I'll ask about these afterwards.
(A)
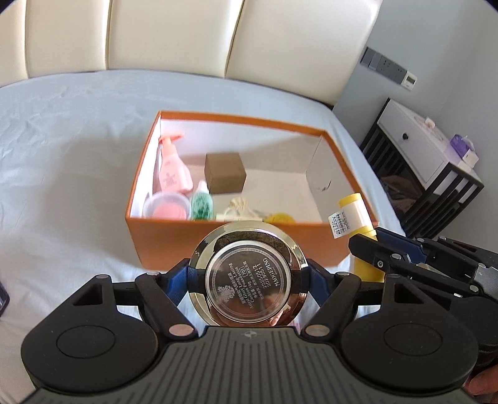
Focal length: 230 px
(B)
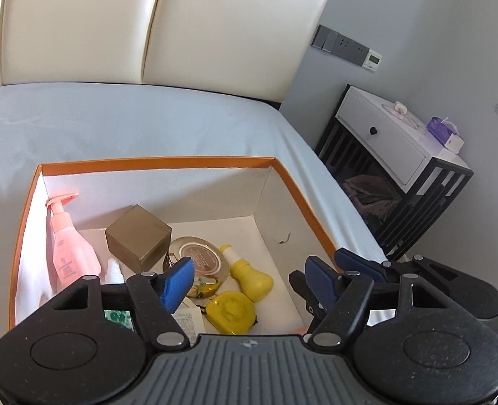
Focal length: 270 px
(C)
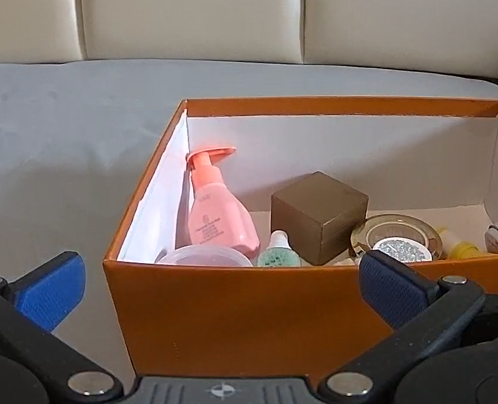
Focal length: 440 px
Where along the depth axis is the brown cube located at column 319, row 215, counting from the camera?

336 millimeters

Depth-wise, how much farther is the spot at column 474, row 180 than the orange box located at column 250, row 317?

196 millimeters

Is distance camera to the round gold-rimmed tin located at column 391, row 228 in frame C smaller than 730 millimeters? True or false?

True

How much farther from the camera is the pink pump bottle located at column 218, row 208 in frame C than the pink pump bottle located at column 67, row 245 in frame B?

103 millimeters

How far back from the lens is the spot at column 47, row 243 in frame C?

373 millimeters

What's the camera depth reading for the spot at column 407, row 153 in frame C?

379 millimeters

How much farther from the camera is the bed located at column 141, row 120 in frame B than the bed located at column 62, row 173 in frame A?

197 millimeters

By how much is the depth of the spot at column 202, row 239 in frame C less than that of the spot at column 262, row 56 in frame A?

362 millimeters

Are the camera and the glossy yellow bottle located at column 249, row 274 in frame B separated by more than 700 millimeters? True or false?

False

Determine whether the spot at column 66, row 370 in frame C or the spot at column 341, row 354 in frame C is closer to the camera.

The spot at column 66, row 370 in frame C

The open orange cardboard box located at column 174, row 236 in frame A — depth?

224 millimeters

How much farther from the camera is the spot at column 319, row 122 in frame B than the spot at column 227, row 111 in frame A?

457 millimeters

